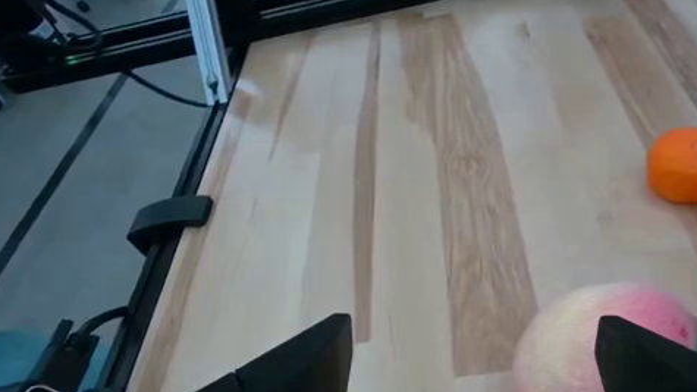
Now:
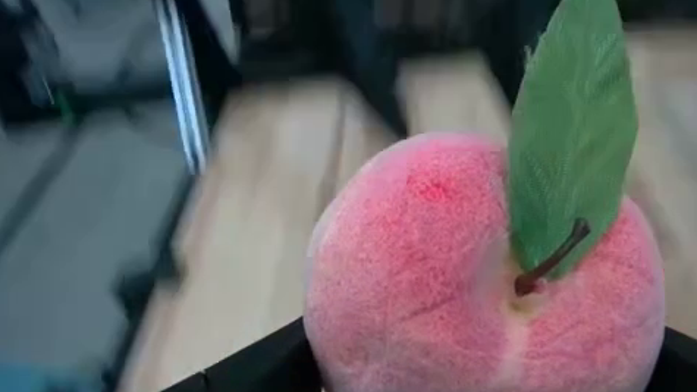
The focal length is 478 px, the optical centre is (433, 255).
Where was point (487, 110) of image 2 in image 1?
[535, 38]
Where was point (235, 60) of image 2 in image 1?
[261, 5]
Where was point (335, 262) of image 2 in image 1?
moved
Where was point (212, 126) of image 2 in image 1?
[235, 77]
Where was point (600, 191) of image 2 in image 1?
moved
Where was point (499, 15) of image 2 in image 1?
out of view
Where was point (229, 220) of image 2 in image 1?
[255, 161]
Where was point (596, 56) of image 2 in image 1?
moved
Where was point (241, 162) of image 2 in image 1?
[266, 106]
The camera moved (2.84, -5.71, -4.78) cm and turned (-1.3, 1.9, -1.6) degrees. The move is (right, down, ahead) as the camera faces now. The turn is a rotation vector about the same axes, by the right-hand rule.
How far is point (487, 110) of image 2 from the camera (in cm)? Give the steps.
Same point in image 1: (535, 38)
Lens distortion: small
Without the rotation = (535, 38) rotated by (1.3, -1.9, 1.6) degrees = (526, 29)
Parallax in y = 29 - 110 = -81 px
Pixels from centre = 29 - 255 = -226 px
Depth = (focal length * move down - pixels from centre * move ahead) / parallax = (478 * (-5.71) - (-226) * (-4.78)) / (-81) = (-2729.38 - 1080.28) / (-81) = -3809.66 / (-81) = 47.0 cm
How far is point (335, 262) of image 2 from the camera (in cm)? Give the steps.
Same point in image 1: it moved, so can't triangulate
Estimated depth: about 8.0 cm
